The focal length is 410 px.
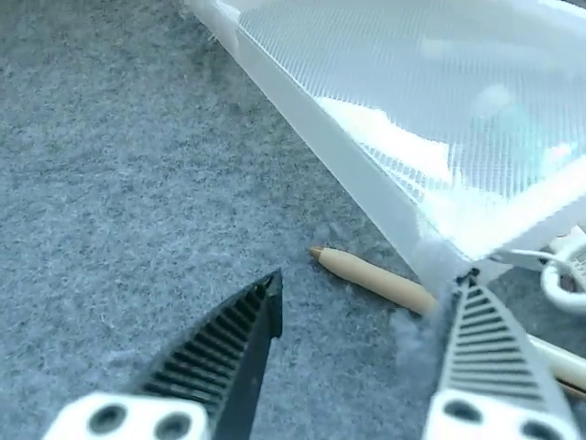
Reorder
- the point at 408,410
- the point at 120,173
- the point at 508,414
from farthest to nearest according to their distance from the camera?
the point at 120,173 > the point at 408,410 > the point at 508,414

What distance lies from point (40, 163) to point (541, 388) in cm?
24.3

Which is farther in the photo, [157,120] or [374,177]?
[157,120]

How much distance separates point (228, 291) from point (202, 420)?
11.0cm

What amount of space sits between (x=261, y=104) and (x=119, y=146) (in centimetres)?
8.0

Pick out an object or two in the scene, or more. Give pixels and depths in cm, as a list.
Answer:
- wooden pencil (371,273): 17.2 cm

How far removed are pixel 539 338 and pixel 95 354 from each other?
0.592ft

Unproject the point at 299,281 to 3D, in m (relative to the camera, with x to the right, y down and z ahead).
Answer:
(0.003, 0.028, 0.181)

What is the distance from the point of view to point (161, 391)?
82 mm

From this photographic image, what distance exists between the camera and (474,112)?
19.8 cm

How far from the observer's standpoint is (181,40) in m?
0.257

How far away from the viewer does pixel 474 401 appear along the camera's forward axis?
0.069 meters

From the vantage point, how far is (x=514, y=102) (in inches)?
7.81

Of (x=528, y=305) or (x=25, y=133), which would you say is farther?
(x=25, y=133)

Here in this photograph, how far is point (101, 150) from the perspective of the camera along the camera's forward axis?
0.737 feet

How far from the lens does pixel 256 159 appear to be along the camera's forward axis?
212mm

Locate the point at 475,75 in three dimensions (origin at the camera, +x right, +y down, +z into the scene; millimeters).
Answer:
(94, -74, 214)

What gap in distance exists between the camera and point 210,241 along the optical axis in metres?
0.194
